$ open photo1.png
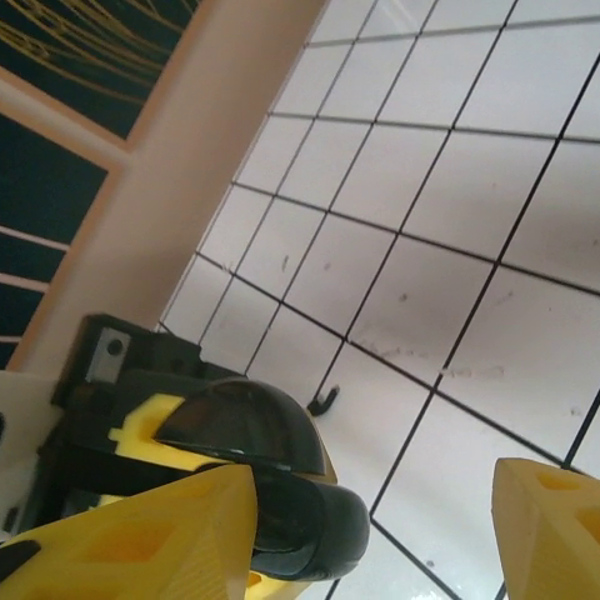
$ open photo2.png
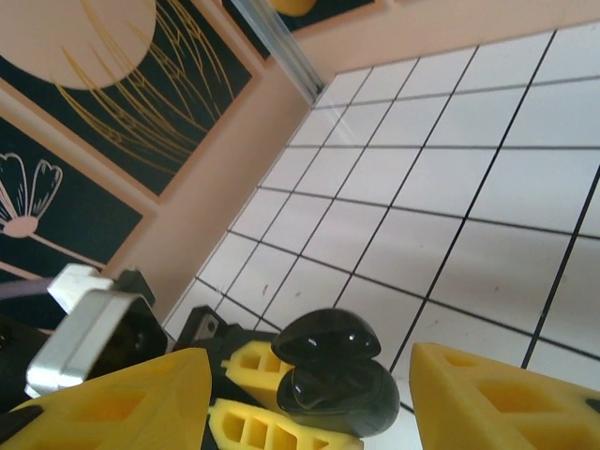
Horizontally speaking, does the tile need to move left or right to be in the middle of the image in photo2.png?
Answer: Left
